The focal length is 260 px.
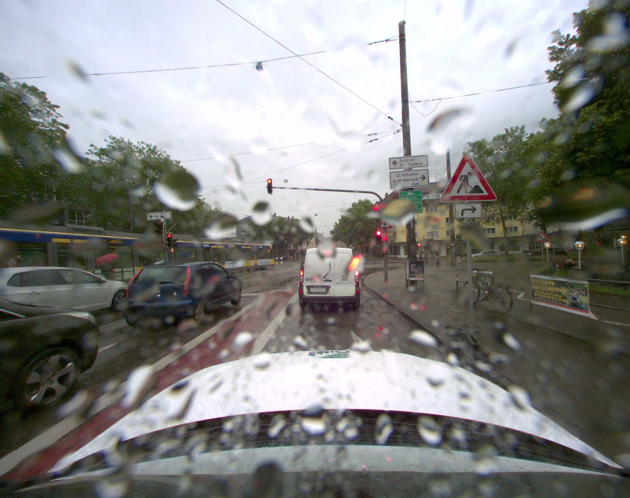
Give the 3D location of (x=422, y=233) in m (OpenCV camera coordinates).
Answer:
(4.85, -0.69, 11.28)

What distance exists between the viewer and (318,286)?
22.8ft

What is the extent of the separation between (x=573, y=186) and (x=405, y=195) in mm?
11740

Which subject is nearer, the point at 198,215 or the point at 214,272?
the point at 214,272

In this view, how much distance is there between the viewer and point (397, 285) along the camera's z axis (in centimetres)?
1251

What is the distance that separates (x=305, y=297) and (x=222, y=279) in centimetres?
238

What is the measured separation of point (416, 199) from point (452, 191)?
8.04 meters

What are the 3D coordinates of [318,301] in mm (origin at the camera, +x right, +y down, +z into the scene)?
(111, 1391, 6869)

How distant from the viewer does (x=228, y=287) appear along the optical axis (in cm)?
760

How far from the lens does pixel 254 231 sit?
78324 millimetres

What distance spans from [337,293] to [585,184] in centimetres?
1760

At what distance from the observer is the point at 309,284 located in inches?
276

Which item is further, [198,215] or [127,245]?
[198,215]

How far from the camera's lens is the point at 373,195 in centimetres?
1191

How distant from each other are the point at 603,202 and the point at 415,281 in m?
12.4

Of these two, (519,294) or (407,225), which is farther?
(407,225)

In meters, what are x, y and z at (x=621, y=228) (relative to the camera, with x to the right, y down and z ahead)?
(23.00, -1.54, 18.16)

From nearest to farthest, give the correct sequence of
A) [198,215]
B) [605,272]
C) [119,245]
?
1. [605,272]
2. [119,245]
3. [198,215]

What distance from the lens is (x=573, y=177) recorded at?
14.4m

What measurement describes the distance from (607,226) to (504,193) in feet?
49.4

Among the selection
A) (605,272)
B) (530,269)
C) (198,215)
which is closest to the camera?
(605,272)

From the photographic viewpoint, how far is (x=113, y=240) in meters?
14.4

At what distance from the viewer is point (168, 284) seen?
18.6 ft
